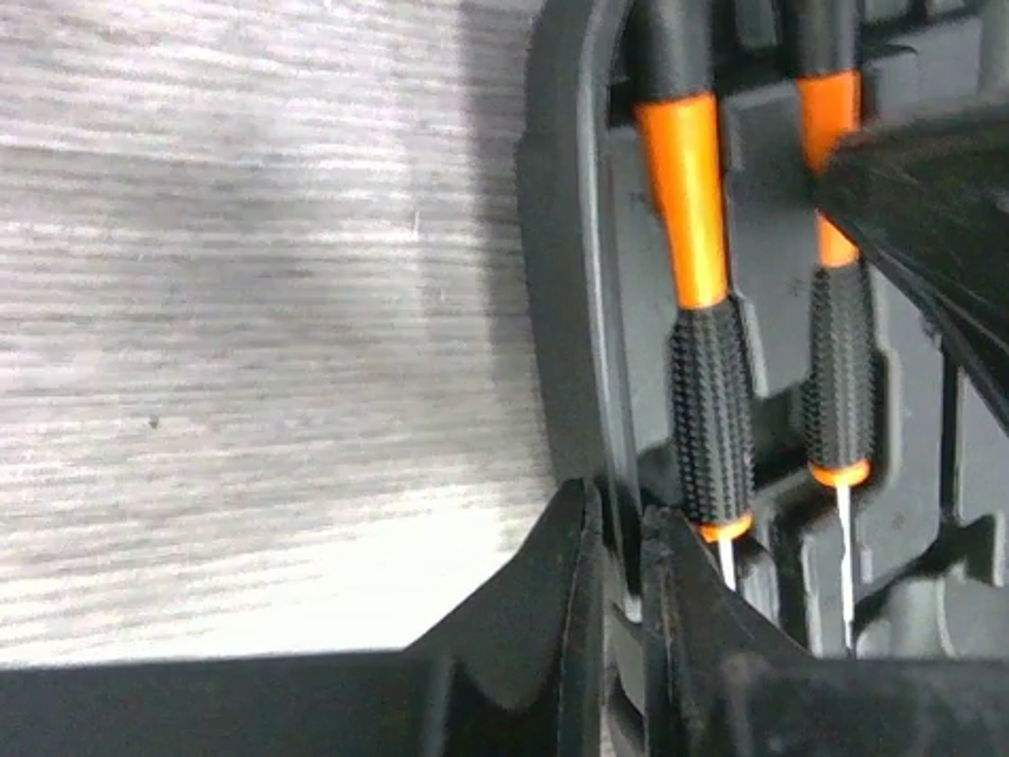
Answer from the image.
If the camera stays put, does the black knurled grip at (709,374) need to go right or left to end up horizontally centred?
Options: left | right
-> left
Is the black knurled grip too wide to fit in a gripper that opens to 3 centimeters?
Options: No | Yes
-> No
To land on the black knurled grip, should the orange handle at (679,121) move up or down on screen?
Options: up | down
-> down
